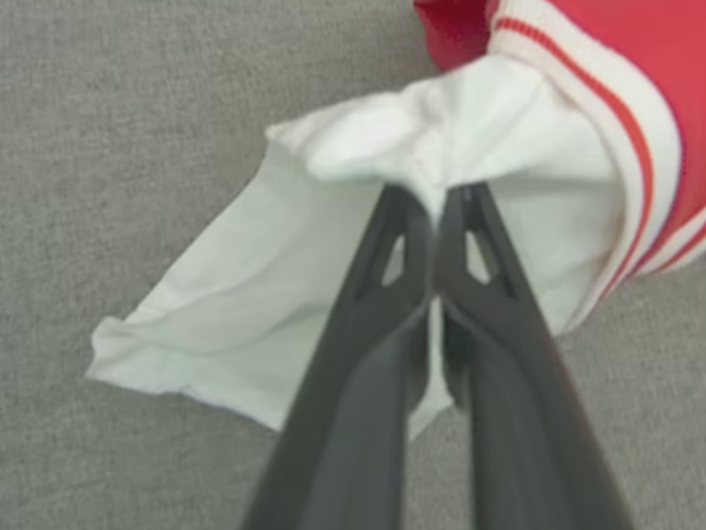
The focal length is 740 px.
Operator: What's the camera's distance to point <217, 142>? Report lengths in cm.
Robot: 23.3 cm
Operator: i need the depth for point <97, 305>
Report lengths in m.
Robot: 0.221 m
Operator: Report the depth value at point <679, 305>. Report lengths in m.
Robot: 0.243 m
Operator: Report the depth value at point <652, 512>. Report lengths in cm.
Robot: 23.4 cm
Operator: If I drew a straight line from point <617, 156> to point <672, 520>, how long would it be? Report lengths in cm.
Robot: 15.6 cm
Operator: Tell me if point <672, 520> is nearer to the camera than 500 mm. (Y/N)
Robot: Y
